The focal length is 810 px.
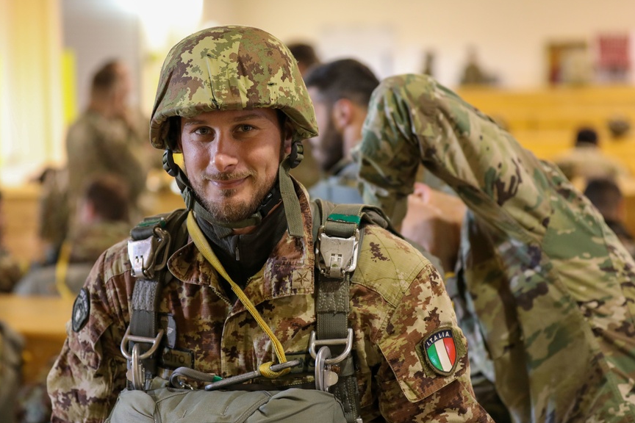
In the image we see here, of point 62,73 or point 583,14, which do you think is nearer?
point 62,73

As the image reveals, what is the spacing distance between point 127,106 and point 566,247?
394 cm

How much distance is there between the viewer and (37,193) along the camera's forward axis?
6465 millimetres

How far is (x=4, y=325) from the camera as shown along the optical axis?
2.80m

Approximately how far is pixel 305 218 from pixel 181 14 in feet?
30.9

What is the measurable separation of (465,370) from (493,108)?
9706 mm

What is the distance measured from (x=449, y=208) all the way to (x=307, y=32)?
12.7 meters

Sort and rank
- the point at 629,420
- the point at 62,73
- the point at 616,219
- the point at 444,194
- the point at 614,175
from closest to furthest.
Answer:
the point at 629,420
the point at 444,194
the point at 616,219
the point at 614,175
the point at 62,73

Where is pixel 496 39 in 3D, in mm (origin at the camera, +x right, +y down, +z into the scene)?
(3097, -2983, 13984)

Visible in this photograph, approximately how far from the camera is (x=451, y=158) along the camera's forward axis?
1.84 metres

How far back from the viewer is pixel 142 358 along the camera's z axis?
56.9 inches

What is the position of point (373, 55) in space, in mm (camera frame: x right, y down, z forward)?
(996, -2767, 14305)

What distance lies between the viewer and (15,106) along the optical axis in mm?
8129

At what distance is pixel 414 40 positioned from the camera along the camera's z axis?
1415 centimetres

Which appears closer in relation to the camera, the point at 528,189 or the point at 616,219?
the point at 528,189

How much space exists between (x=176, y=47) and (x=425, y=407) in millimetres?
807

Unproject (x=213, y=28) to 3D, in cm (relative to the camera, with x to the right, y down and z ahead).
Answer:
(-20, -35, 153)

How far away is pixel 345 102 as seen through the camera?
2703 millimetres

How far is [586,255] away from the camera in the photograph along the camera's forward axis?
1.89m

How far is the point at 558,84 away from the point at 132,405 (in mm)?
12918

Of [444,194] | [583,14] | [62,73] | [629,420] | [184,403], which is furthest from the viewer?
[583,14]

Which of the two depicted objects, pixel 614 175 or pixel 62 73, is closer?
pixel 614 175

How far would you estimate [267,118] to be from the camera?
147cm
